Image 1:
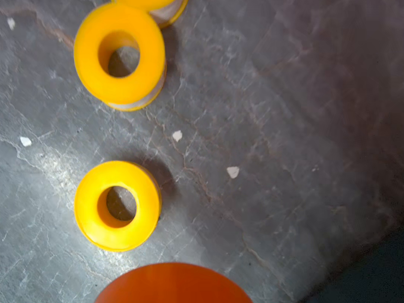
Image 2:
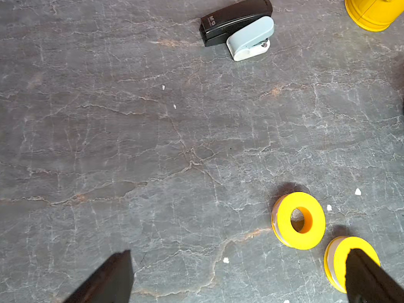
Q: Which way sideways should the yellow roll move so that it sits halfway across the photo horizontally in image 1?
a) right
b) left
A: a
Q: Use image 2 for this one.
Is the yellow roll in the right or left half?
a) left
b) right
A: b
